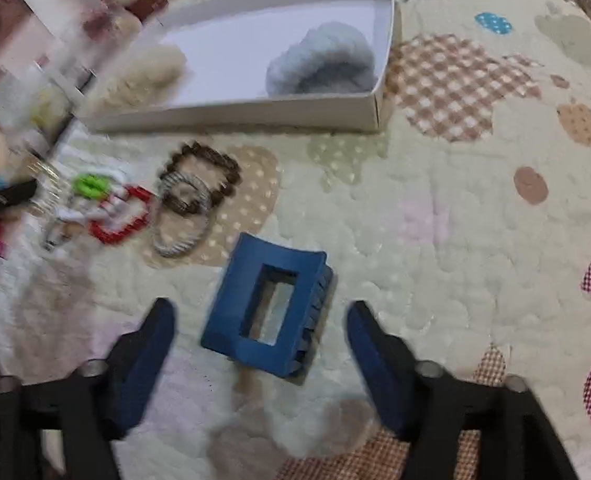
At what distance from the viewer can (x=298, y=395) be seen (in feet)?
0.50

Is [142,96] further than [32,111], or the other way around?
[32,111]

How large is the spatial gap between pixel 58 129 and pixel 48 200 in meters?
0.14

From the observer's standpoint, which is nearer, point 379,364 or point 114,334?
point 379,364

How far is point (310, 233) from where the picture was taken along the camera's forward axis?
0.620 ft

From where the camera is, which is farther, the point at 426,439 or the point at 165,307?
the point at 165,307

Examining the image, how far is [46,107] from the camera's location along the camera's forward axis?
33.7 cm

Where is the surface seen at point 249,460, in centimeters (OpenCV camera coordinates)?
(-2.1, 12.1, 14.3)

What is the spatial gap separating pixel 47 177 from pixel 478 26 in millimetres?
517

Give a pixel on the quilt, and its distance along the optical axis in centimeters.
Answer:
(456,198), 17.1 centimeters

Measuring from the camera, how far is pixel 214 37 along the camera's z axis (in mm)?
317

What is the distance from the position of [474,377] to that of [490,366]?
1.0cm

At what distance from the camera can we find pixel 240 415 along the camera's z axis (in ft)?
0.51

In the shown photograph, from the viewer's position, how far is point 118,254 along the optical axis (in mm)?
226

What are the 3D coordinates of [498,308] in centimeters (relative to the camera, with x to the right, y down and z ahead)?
(10.8, 3.7, 14.2)

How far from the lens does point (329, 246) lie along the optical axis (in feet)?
0.60

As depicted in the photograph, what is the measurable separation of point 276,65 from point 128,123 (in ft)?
0.56

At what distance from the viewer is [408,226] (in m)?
0.17
